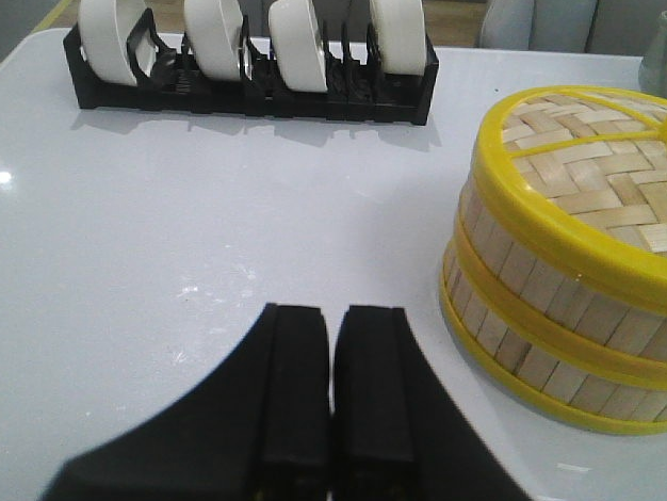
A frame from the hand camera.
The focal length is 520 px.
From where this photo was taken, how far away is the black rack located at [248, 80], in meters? Somewhere near 0.591 meters.
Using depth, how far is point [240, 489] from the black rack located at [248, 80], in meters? They're about 0.579 meters apart.
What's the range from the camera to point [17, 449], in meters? Its depth is about 0.320 meters.
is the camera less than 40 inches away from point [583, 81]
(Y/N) Y
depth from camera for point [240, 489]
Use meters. Around 0.063 meters.
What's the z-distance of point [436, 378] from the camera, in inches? It's about 3.6 inches away.
